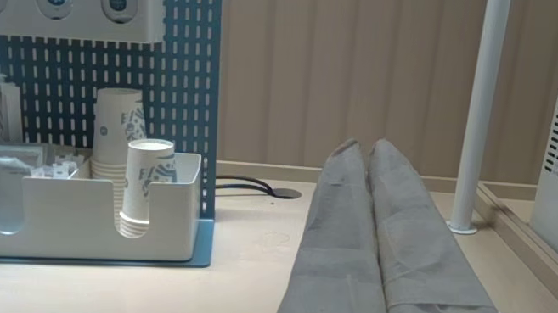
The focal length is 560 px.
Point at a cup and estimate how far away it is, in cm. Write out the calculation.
Position in the image: (149, 167)
Opposite edges: (146, 221), (155, 139)
Size in the image = √((155 - 146)² + (221 - 139)²) = 82 px
Actual size ≈ 9.8 cm
Depth = focal length · actual size / size in the image = 560 · 9.8 / 82 = 66.9 cm
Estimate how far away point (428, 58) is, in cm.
101.0
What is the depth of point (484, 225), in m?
0.916
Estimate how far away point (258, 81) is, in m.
1.009
